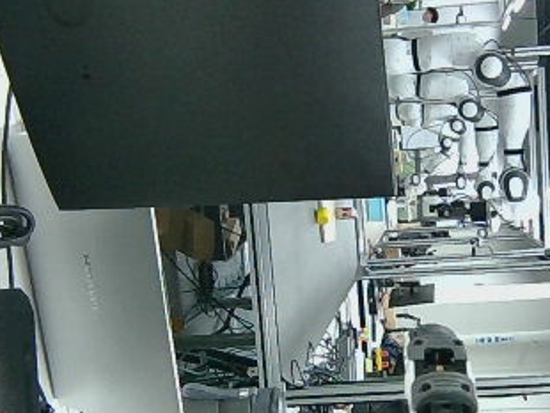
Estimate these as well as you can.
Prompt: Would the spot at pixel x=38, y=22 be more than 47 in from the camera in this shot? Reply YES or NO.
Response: NO

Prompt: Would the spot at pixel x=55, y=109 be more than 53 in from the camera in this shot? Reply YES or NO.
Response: NO

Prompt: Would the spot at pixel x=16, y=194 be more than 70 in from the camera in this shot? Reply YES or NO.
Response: NO

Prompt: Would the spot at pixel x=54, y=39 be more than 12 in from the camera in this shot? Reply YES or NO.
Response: YES

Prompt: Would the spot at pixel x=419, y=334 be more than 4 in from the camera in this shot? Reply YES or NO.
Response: YES

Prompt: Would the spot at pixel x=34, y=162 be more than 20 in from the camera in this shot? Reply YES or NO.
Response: YES

